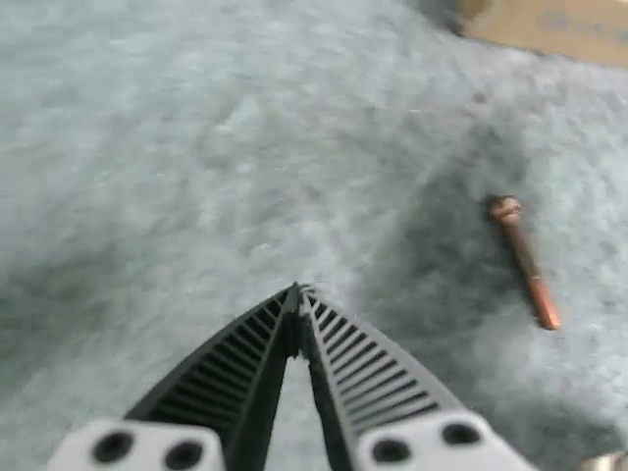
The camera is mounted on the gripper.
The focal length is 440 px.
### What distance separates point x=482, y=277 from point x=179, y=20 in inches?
Around 8.4 in.

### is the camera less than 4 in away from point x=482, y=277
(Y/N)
N.

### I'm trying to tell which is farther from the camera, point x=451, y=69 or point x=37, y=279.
Point x=451, y=69.

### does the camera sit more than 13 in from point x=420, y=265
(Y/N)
N.

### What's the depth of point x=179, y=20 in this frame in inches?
Around 9.4 in.

